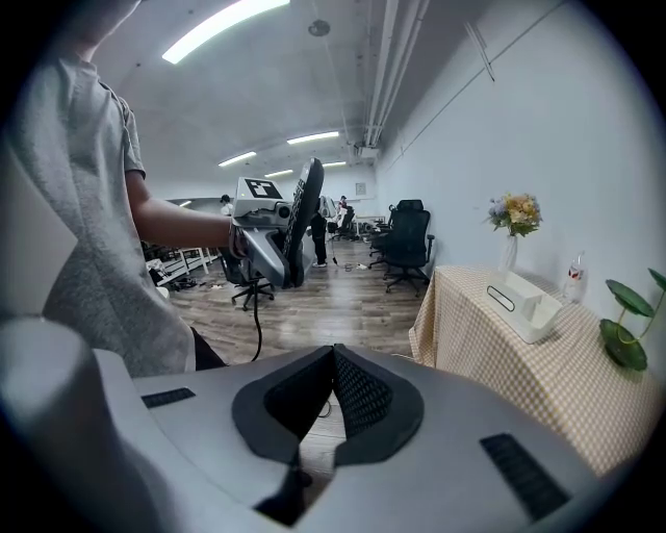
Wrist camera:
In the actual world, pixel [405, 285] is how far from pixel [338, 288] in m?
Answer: 0.93
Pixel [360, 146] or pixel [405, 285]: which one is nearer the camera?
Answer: pixel [405, 285]
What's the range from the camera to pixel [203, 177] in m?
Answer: 3.33
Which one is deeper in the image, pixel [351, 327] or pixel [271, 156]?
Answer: pixel [271, 156]
